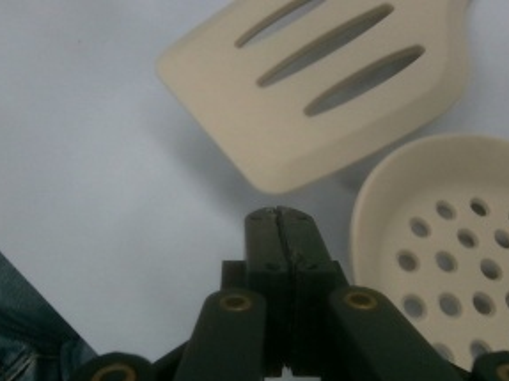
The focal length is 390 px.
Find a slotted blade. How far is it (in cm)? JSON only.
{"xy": [318, 84], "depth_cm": 13.1}
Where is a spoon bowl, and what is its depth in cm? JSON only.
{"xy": [504, 266], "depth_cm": 12.1}
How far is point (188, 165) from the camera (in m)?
0.164
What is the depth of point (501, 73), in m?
0.142
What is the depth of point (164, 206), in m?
0.163
